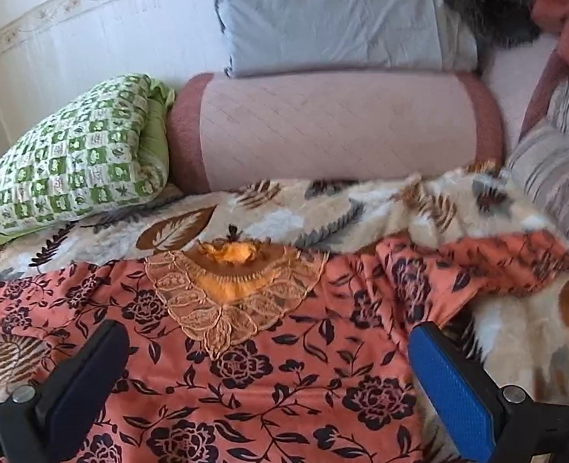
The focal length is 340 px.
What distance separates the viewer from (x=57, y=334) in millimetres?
383

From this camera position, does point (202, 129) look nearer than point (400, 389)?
No

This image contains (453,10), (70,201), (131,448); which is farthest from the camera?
(453,10)

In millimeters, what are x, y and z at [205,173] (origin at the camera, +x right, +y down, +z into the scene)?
(-172, -126, 715)

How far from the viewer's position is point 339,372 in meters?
0.350

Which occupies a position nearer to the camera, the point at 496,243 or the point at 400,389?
the point at 400,389

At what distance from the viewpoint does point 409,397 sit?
1.002ft

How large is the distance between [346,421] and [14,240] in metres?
0.763

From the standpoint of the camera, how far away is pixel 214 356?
1.244 feet

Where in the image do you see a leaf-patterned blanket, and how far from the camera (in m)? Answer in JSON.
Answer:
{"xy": [315, 214], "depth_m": 0.599}

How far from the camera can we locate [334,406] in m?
0.315

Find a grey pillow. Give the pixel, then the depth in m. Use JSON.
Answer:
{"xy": [331, 6], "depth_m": 0.646}

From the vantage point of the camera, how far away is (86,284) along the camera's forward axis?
0.461 m

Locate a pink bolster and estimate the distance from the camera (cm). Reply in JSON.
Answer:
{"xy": [337, 132], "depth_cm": 67.6}

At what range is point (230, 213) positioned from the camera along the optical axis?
2.058ft

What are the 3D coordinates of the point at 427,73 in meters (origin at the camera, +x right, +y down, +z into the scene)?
(0.349, -0.376, 0.694)

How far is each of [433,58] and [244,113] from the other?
0.476 meters

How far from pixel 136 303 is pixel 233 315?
0.152 m

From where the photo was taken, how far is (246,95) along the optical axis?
27.54 inches

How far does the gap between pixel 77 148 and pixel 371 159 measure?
0.618 meters
